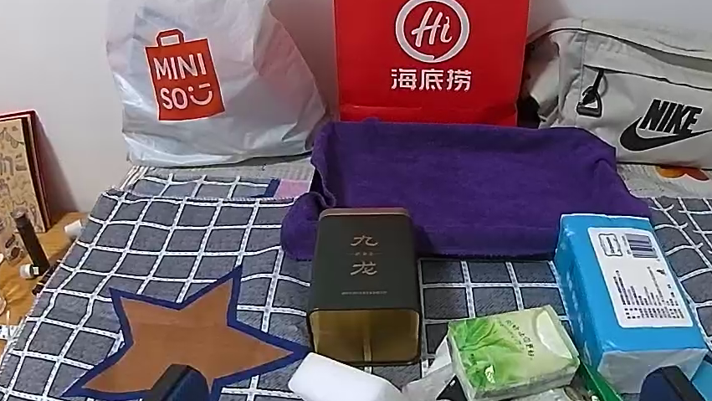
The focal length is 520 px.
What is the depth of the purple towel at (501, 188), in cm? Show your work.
Actual size ≈ 34.1 cm
Edge pixels: (310, 189), (625, 188)
Size in pixels = sqrt((625 - 310)^2 + (189 - 188)^2) = 315 px
Distance = focal length * actual size / size in pixels = 520 * 34.1 / 315 = 56.3 cm
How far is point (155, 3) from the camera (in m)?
0.44
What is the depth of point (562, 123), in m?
0.64
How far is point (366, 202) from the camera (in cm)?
54.0
